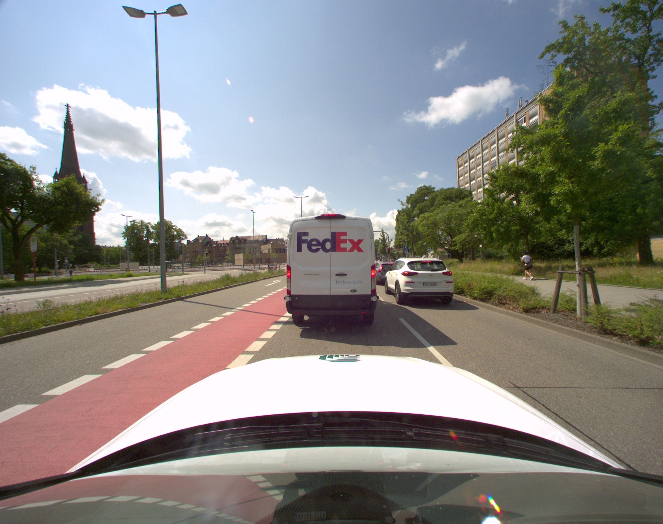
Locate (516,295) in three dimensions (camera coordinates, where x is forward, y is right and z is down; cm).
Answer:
(770, 560, 108)

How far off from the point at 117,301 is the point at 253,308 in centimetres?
416

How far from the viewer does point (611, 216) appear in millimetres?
12996

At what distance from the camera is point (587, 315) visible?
4.95 m

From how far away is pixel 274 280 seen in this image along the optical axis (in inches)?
768

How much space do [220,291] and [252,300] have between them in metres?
4.16

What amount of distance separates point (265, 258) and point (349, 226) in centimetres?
7722

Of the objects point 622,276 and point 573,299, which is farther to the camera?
point 622,276

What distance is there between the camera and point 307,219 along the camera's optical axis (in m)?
5.42

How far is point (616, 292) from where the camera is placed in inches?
344

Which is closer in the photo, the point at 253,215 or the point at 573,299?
the point at 573,299

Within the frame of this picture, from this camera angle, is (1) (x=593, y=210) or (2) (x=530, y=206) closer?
(2) (x=530, y=206)

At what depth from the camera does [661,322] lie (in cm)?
379

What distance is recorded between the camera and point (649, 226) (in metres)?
12.0

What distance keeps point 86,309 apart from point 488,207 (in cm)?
2096

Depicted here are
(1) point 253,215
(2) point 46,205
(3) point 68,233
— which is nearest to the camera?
(2) point 46,205

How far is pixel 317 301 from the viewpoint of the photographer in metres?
5.28

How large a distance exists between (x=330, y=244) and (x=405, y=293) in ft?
13.4

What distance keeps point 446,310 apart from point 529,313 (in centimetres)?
202

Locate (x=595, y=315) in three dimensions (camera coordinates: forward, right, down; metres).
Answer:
(4.76, 4.98, 1.04)

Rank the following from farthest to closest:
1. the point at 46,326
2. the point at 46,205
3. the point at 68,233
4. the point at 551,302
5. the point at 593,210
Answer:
the point at 68,233
the point at 46,205
the point at 593,210
the point at 551,302
the point at 46,326

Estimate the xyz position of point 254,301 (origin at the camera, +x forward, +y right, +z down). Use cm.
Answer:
(964, -318, 157)

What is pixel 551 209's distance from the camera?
19.4 ft
